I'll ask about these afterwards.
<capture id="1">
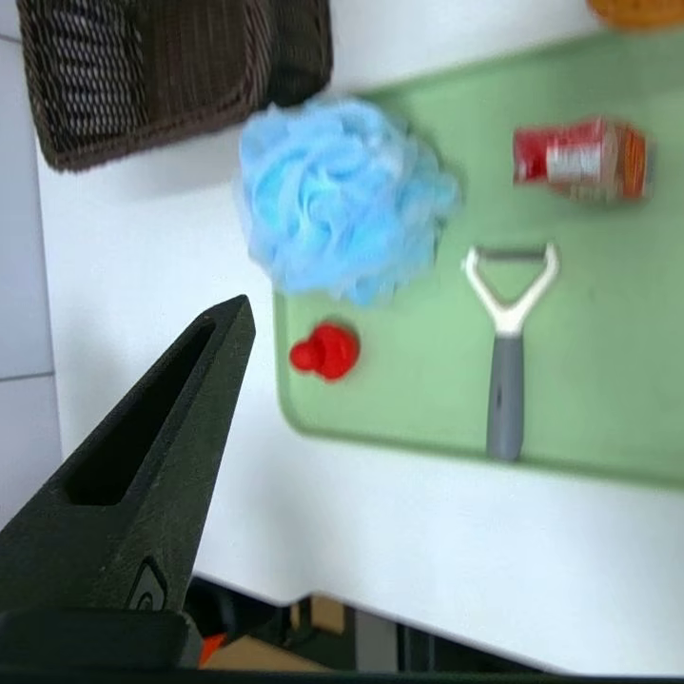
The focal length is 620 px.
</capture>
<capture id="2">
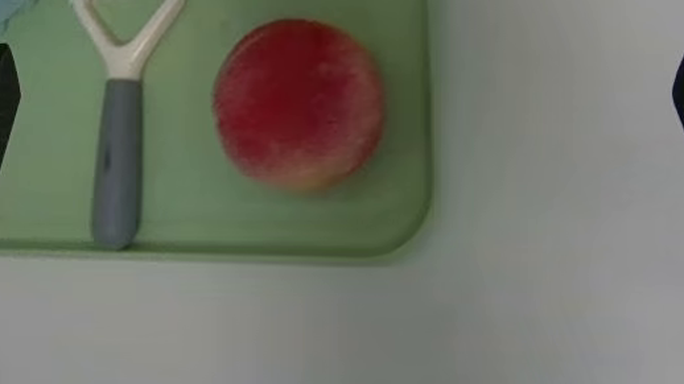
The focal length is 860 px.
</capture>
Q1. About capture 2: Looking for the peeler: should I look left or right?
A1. left

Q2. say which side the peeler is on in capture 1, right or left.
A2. right

